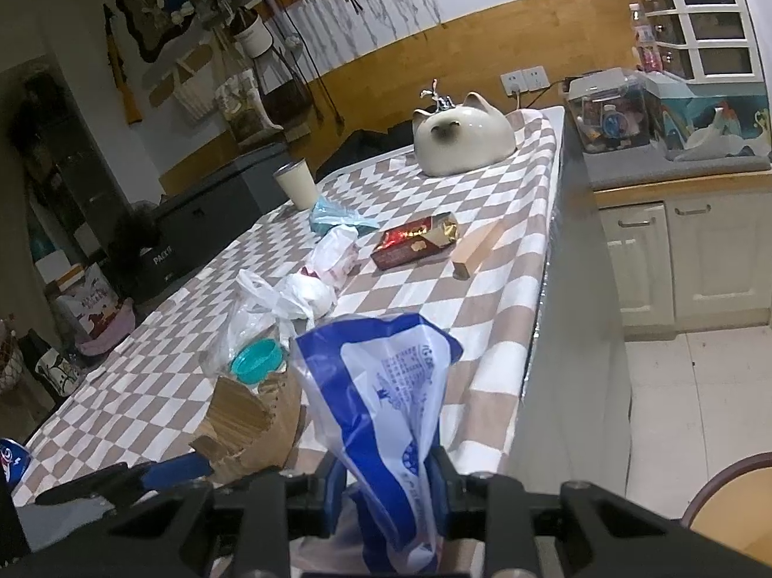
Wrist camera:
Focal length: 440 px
Taking depth into account, what's the distance between the torn red snack box located at x=417, y=238 and the blue-and-white plastic bag located at x=372, y=376 (m)? Just the number.

0.327

What's the depth of the torn red snack box located at x=417, y=238 in this frame (m)? Just the number.

0.432

What would the torn red snack box located at x=417, y=238 measure tip to tip (m)? Just the number.

0.096

How far from the camera would you say the blue-and-white plastic bag located at x=372, y=376 is (m)? Just the number.

0.129

